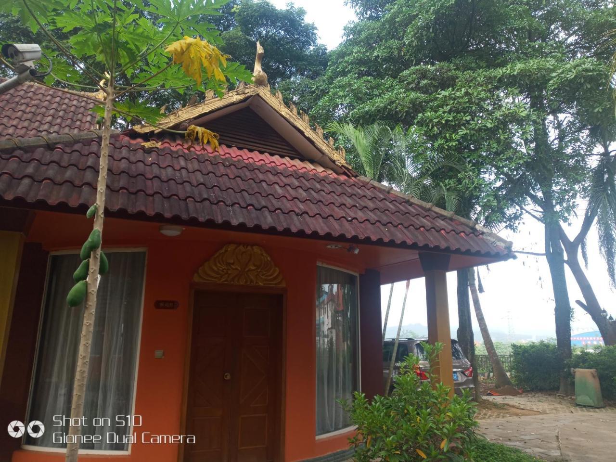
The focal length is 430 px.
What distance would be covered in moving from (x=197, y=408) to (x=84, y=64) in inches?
154

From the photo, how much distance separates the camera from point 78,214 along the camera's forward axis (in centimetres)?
388

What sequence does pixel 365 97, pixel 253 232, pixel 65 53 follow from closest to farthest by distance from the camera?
pixel 65 53 < pixel 253 232 < pixel 365 97

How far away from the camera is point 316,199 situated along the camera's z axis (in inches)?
216

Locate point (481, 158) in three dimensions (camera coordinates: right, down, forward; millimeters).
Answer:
(4474, -1862, 11094)

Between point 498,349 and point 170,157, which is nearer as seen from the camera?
point 170,157

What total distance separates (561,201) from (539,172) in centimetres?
106

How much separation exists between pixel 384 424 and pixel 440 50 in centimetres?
1291

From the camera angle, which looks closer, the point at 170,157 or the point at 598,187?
the point at 170,157

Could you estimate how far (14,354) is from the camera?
16.1 ft

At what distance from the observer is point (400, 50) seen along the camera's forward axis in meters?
14.2

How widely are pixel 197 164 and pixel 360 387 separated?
4.11 meters

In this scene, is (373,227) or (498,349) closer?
(373,227)

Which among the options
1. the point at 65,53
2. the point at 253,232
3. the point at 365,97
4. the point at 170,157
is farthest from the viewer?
the point at 365,97

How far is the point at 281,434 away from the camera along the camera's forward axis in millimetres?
5270

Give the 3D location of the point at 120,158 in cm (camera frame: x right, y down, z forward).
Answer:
(-221, -85, 507)

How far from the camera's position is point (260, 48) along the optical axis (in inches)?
271

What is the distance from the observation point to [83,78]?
137 inches

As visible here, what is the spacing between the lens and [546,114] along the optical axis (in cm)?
1227

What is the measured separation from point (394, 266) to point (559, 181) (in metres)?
8.25

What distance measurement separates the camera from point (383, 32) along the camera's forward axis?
49.2 feet

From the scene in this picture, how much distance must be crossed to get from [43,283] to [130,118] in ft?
8.64

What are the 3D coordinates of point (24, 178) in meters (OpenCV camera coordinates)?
(-2.56, -0.47, 3.89)
